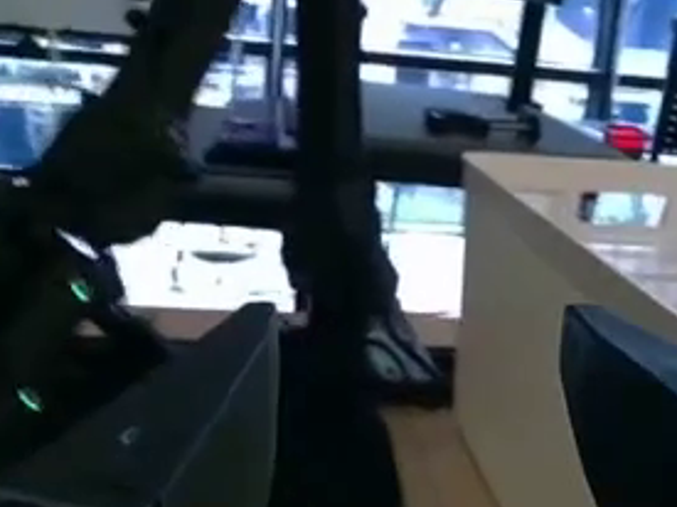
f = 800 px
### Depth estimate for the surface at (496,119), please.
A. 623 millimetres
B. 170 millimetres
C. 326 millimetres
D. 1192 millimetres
D. 1192 millimetres

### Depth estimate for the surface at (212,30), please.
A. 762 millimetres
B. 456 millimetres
B. 456 millimetres

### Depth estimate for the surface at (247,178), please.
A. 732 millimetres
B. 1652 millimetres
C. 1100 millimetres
C. 1100 millimetres

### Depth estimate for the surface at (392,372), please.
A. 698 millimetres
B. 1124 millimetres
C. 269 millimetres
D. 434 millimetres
A. 698 millimetres

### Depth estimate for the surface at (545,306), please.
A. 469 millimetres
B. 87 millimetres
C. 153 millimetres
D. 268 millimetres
A. 469 millimetres

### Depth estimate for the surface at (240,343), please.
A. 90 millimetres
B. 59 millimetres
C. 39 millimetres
A. 90 millimetres

